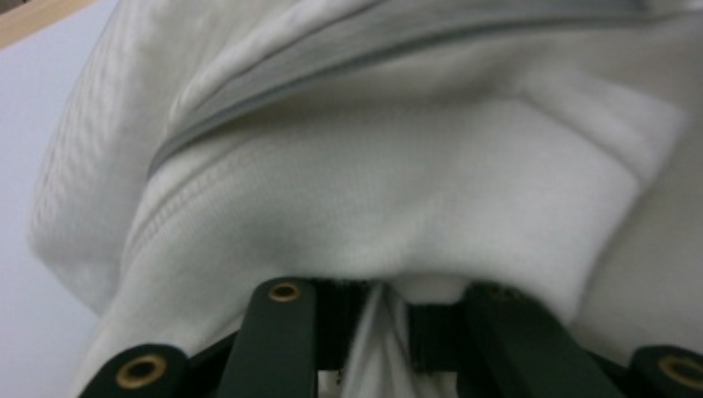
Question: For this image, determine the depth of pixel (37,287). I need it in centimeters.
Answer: roughly 17.9 cm

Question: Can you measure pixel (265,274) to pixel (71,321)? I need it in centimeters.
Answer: roughly 14.2 cm

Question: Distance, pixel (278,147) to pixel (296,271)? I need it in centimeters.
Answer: roughly 2.6 cm

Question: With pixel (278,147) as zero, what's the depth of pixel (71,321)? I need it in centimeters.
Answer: roughly 9.5 cm

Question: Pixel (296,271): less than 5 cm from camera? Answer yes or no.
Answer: no

